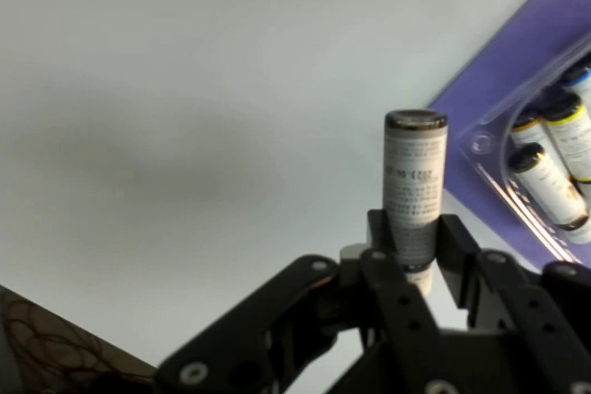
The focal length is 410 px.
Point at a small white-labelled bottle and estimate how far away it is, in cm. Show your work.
Position in the image: (414, 175)
Edges: (382, 200), (441, 202)
Span in pixels = sqrt((441 - 382)^2 + (202 - 200)^2) = 59 px
True span: about 2.3 cm
Distance = focal length * true span / span in pixels = 410 * 2.3 / 59 = 16.0 cm
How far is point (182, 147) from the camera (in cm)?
34.6
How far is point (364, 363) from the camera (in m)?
0.09
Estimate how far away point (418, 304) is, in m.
0.10
